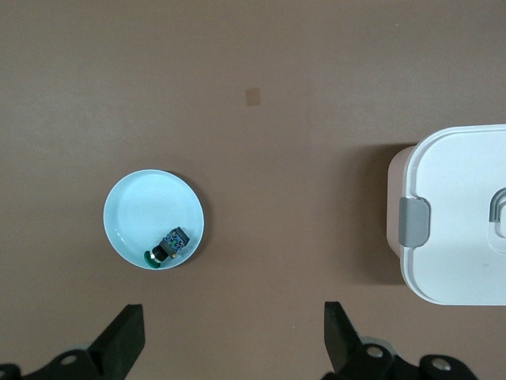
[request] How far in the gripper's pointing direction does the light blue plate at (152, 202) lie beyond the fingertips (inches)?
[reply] 15.9 in in the pointing direction.
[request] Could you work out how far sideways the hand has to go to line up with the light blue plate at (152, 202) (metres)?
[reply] Roughly 0.181 m to the left.
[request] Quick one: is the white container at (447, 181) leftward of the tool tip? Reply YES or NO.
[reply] NO.
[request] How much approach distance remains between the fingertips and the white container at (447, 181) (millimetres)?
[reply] The white container at (447, 181) is 226 mm ahead.
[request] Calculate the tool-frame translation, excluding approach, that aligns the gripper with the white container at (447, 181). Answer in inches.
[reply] Move 9.9 in to the right and 2.3 in up.
